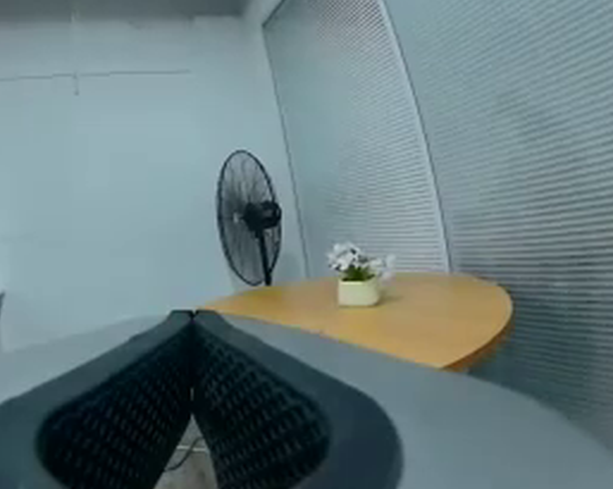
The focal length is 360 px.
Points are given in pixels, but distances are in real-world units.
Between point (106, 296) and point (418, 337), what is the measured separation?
1899 millimetres

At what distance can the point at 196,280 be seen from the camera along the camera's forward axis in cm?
233.9

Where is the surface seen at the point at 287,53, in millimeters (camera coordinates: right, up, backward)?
(-72, 1220, -2141)

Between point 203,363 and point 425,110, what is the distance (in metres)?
1.523

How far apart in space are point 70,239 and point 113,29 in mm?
1558

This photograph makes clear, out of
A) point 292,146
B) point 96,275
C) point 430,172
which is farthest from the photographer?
point 292,146

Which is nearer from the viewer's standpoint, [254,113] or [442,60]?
[442,60]

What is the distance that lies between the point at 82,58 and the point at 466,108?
233.4cm

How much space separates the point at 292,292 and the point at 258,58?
1.832 meters

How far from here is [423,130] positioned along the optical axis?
57.30 inches

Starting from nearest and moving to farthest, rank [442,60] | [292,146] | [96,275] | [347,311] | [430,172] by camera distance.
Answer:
[347,311]
[442,60]
[430,172]
[96,275]
[292,146]

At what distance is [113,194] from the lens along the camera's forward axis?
205.8 cm

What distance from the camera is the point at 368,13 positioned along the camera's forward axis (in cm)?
149.8

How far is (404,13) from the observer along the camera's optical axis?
53.01 inches

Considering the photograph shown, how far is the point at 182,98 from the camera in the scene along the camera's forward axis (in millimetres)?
2263

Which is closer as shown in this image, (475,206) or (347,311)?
(347,311)

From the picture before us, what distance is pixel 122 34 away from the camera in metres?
2.031

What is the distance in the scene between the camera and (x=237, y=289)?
246.6cm

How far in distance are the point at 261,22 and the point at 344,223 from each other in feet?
5.147

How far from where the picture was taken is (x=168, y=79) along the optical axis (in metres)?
2.211

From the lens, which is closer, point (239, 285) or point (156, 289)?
point (156, 289)

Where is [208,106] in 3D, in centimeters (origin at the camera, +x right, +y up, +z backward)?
(-66.7, 96.8, -235.7)

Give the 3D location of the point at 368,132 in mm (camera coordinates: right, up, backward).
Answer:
(315, 522, -1729)
